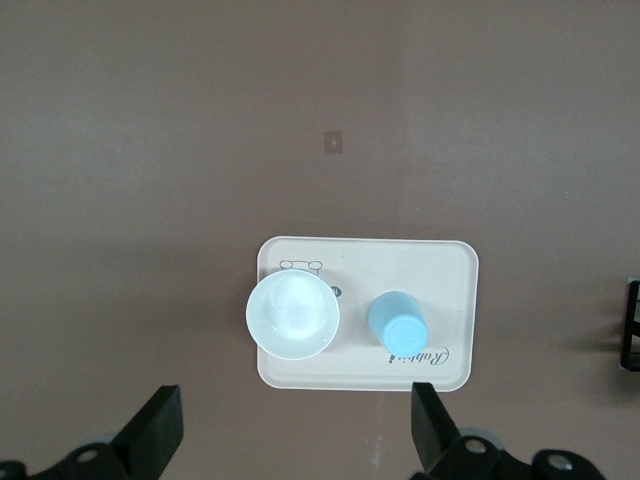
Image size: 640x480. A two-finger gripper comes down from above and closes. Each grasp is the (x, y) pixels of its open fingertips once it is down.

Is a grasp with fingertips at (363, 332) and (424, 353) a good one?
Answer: Yes

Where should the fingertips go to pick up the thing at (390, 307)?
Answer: [[371, 339], [427, 309]]

